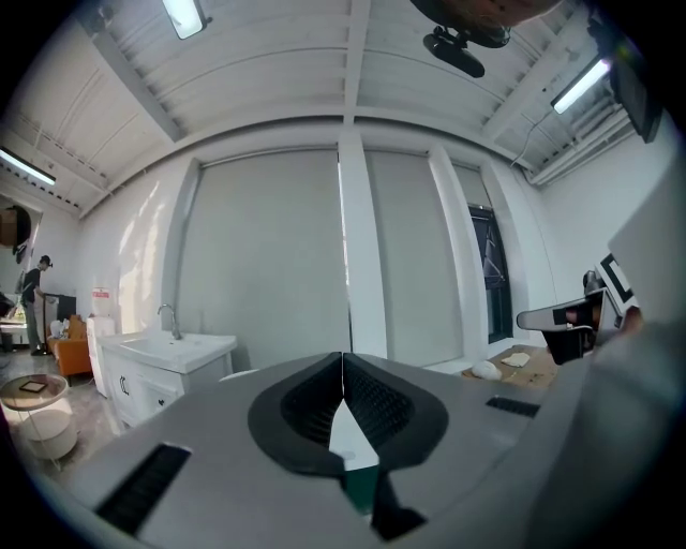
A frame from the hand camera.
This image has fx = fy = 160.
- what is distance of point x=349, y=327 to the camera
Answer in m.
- Approximately 1.130m.
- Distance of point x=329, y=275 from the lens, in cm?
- Depth: 117.9cm.
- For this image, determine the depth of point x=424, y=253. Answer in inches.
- I'd estimate 50.7in.
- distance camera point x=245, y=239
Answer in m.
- 1.169m from the camera.
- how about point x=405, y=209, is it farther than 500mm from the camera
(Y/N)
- Y
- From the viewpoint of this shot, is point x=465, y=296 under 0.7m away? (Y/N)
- N
